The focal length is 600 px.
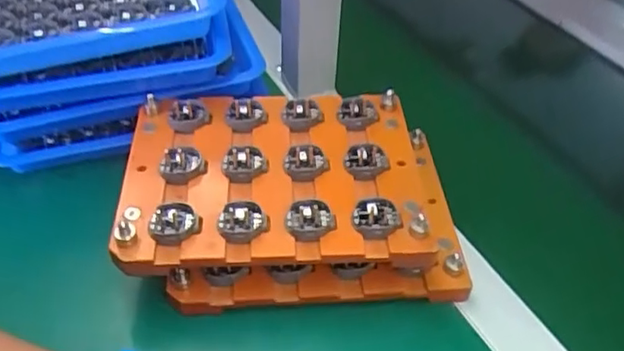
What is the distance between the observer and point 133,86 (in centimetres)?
41.9

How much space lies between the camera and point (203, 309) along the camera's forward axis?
14.55 inches

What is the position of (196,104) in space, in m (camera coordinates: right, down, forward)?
(-0.083, -0.051, 0.435)

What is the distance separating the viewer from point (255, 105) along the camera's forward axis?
0.431 m

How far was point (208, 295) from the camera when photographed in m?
0.368

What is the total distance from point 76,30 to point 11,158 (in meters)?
0.109

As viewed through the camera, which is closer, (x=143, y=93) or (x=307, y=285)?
(x=307, y=285)

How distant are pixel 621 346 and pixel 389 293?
3.510ft

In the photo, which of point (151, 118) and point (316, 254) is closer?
point (316, 254)

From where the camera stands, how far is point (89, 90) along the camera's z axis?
1.366 ft

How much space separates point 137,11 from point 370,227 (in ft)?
0.775

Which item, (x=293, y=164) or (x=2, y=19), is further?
(x=2, y=19)

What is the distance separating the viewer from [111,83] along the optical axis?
16.22 inches

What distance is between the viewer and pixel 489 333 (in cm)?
37.8

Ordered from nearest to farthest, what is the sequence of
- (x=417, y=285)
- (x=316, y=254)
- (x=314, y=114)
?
(x=316, y=254) < (x=417, y=285) < (x=314, y=114)

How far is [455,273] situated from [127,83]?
0.829ft

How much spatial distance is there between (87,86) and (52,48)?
0.034 meters

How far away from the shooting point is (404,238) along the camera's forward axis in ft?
1.150

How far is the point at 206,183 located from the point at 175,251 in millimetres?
55

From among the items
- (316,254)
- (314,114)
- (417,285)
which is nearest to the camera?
(316,254)

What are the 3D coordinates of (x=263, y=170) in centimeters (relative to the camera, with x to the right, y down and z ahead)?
(-3.2, -0.3, 39.1)

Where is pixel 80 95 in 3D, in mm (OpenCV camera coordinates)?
(-161, -56, 421)

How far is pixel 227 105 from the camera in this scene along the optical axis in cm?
43.2
